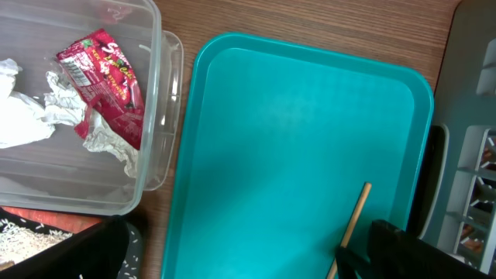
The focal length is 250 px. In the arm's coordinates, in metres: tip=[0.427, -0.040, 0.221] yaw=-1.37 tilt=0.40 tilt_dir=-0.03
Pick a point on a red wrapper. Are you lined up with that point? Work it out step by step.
Red wrapper: pixel (94, 61)
Spot straight below the gripper: (231, 155)
Offset right in the picture ≈ -0.149 m
Offset up in the picture ≈ 0.107 m
Picture right, in the arm's axes = (cos(yaw), sin(yaw)) = (cos(-1.37), sin(-1.37)) = (0.199, -0.980)
Picture up, in the arm's axes = (-sin(yaw), cos(yaw)) = (0.980, 0.199)
Move = offset right × picture right + offset up × picture up = -0.149 × (0.199, -0.980) + 0.107 × (0.980, 0.199) = (0.075, 0.167) m
Goal = tip + move = (0.427, -0.040) + (0.075, 0.167) = (0.502, 0.127) m
Distance to move = √(0.075² + 0.167²) = 0.183 m
Lined up (within 0.02 m)? 0.183 ≥ 0.02, so no
